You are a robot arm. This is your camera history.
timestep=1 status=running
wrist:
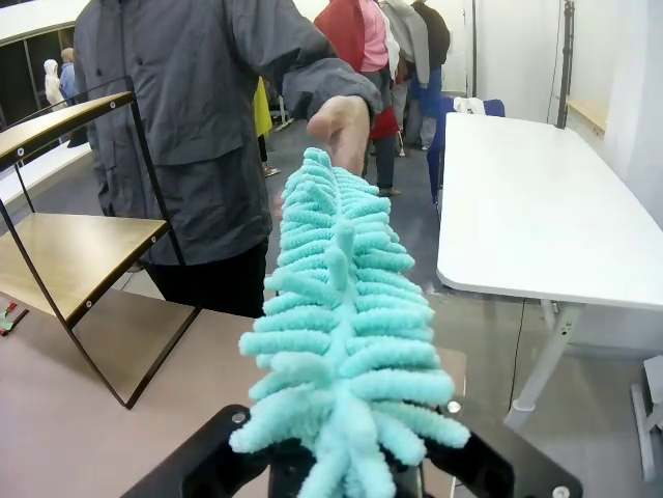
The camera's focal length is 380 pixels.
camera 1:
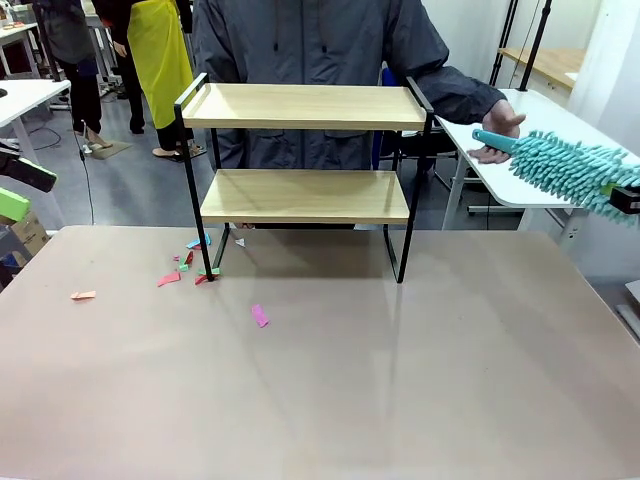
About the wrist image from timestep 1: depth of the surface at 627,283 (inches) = 21
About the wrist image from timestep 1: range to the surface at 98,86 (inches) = 21
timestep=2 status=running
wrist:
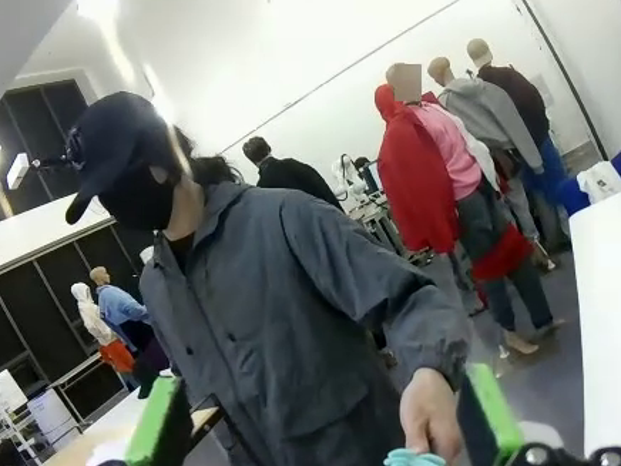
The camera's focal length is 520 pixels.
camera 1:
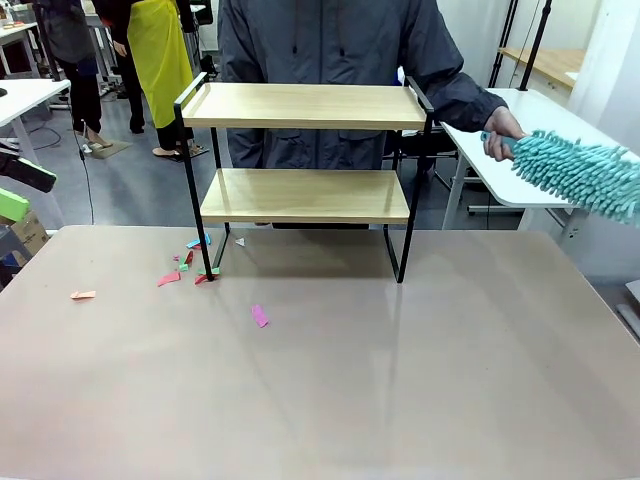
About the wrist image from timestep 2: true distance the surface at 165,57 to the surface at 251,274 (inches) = 206
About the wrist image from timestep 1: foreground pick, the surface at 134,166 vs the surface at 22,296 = surface at 22,296
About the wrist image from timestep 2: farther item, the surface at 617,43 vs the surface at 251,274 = surface at 617,43
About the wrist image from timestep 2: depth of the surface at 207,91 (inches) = 210
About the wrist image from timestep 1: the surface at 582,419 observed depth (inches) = 41
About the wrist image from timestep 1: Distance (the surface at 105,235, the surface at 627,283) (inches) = 34
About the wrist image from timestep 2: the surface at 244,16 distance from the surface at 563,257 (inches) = 147
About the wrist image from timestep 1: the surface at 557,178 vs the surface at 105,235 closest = surface at 105,235
